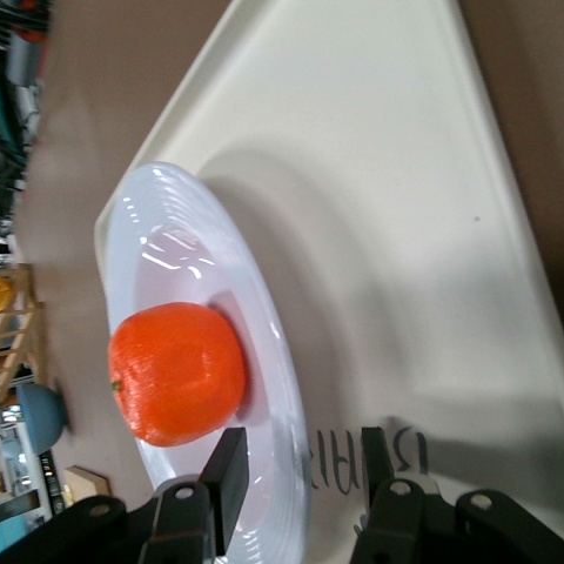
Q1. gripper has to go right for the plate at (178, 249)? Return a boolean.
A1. False

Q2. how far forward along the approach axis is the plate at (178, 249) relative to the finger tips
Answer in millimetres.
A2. 95

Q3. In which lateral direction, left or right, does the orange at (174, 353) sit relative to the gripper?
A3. left

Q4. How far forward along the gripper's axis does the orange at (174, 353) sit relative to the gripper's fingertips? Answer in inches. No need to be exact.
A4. 2

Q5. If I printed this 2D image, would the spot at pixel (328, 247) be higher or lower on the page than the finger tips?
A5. Higher

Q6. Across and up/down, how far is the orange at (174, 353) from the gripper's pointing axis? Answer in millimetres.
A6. left by 64, up by 21

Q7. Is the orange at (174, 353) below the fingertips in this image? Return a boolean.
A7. False

